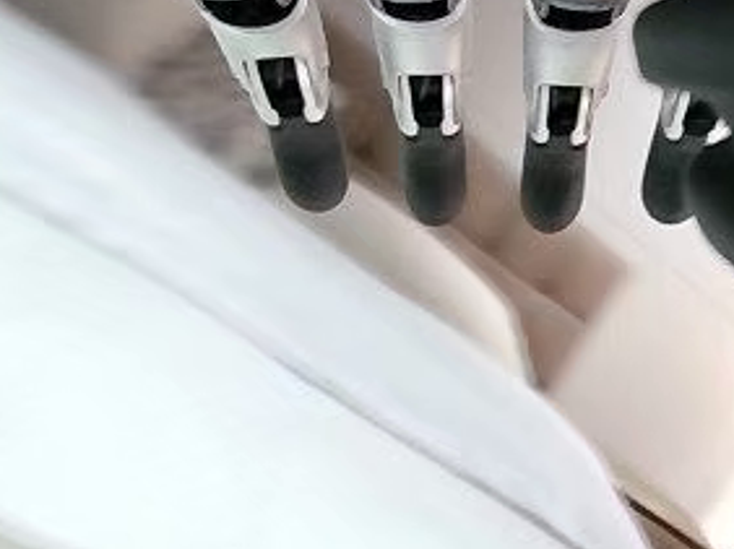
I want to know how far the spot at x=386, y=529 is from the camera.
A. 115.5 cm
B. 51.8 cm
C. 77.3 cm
B.

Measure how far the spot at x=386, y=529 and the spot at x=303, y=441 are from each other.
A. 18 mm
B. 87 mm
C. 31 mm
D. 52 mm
B.

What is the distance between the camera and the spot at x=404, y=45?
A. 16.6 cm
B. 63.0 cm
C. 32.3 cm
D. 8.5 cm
A.

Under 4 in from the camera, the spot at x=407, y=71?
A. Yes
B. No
B.

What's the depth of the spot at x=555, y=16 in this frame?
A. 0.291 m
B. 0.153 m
B.

